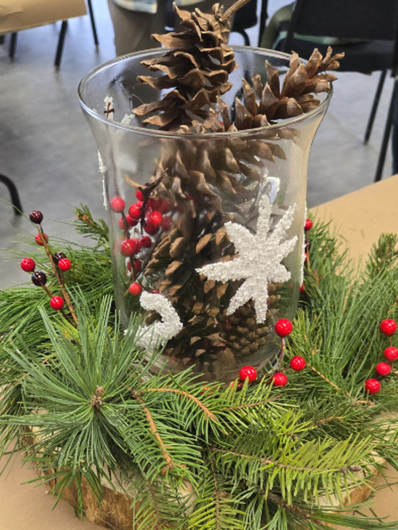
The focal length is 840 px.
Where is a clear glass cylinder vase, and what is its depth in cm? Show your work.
Pixel: (203, 220)
Edges: (158, 49), (236, 375)
Span in the image = √((236 − 158)² + (375 − 49)²) = 335 px
Physical span ≈ 19.7 cm
Depth = focal length × physical span / span in the image = 840 × 19.7 / 335 = 49.4 cm
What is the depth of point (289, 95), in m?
0.492
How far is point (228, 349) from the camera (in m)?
0.522
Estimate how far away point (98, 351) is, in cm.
47.2
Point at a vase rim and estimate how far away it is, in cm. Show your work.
Pixel: (192, 134)
Edges: (77, 94), (327, 105)
Span in the image = √((327 − 77)² + (105 − 94)²) = 250 px
Physical span ≈ 13.5 cm
Depth = focal length × physical span / span in the image = 840 × 13.5 / 250 = 45.4 cm
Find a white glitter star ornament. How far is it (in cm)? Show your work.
Pixel: (255, 260)
Edges: (229, 314), (294, 204)
Span in the image = √((294 − 229)² + (314 − 204)²) = 128 px
Physical span ≈ 7.5 cm
Depth = focal length × physical span / span in the image = 840 × 7.5 / 128 = 49.2 cm
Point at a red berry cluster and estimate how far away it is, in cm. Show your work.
Pixel: (146, 221)
Edges: (130, 293), (148, 185)
Span in the image = √((148 − 130)² + (293 − 185)²) = 109 px
Physical span ≈ 6.5 cm
Depth = focal length × physical span / span in the image = 840 × 6.5 / 109 = 50.1 cm
